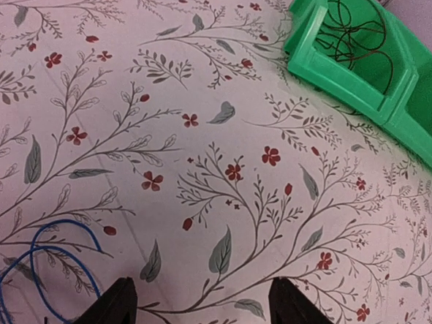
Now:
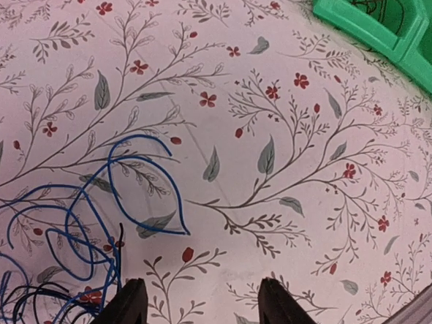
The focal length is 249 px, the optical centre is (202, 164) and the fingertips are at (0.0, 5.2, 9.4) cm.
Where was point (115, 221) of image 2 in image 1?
[40, 314]
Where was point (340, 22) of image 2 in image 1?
[319, 81]
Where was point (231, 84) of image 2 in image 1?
[183, 162]
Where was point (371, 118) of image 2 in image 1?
[353, 195]
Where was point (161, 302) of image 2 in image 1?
out of view
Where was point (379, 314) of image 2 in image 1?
out of view
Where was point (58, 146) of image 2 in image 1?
out of view
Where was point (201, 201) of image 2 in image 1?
[137, 303]
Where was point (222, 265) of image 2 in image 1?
out of view
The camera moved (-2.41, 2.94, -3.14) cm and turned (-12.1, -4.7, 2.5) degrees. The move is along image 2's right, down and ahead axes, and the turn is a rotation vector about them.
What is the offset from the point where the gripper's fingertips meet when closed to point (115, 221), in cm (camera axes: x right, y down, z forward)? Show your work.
Same point in image 1: (40, 314)
Lens distortion: too large to triangulate
Estimated depth ~ 16.9 cm
Right of the camera ~ -6.2 cm
Down from the camera ~ 4.1 cm
From the fingertips = (right, down, depth) - fingertips = (-6.2, 4.1, 16.9) - (0.0, 5.2, 9.4) = (-6.2, -1.1, 7.5) cm
Between the fingers? no
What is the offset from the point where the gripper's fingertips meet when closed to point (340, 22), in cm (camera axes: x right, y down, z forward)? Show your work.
Same point in image 1: (319, 81)
Lens distortion: too large to triangulate
Estimated depth ~ 19.9 cm
Right of the camera ~ 14.1 cm
Down from the camera ~ -14.5 cm
From the fingertips = (right, down, depth) - fingertips = (14.1, -14.5, 19.9) - (0.0, 5.2, 9.4) = (14.1, -19.7, 10.5) cm
Between the fingers? no
